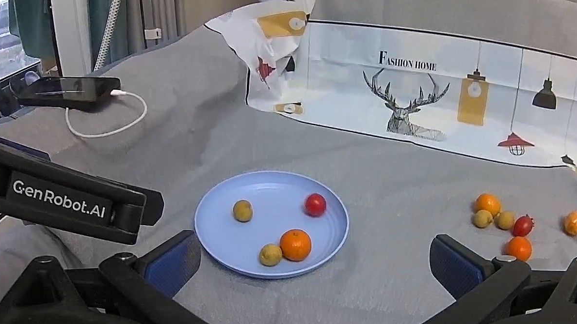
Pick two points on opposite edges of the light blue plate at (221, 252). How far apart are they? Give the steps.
Real size ~ 19.6 cm
Edges: (193, 224), (349, 224)
Size in pixels = 349 - 193 = 156 px
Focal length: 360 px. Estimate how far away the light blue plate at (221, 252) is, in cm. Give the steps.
Distance from the camera = focal length * real size / size in pixels = 360 * 19.6 / 156 = 45.2 cm
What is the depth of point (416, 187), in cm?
55.6
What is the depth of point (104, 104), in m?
0.415
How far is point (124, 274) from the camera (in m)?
0.077
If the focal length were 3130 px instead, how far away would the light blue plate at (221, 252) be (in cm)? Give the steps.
Distance from the camera = focal length * real size / size in pixels = 3130 * 19.6 / 156 = 393.3 cm
